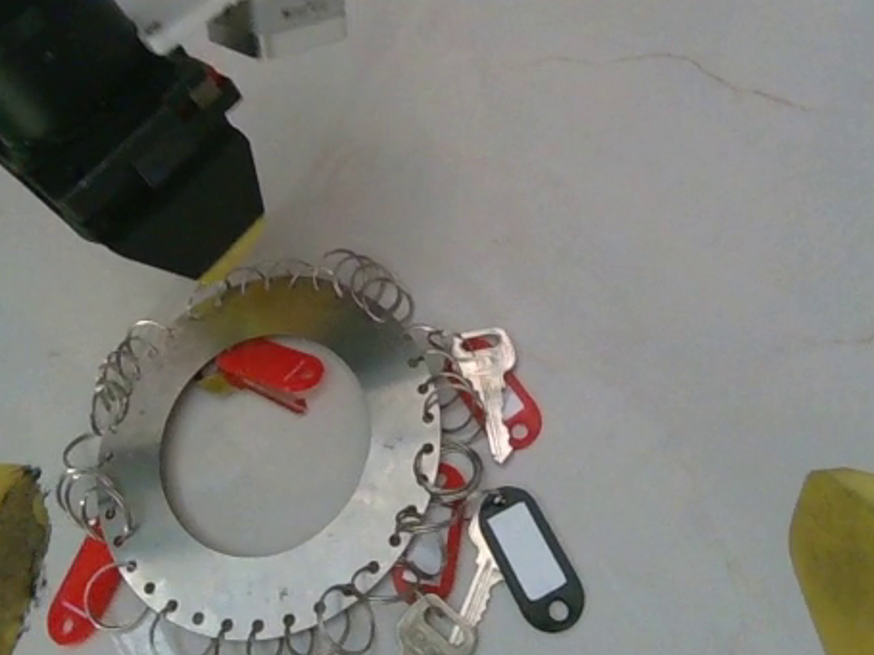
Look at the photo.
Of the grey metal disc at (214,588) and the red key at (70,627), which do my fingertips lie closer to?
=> The grey metal disc.
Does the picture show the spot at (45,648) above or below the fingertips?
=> Below.
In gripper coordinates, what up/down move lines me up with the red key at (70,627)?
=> Down 18.2 cm.
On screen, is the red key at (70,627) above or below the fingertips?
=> Below.
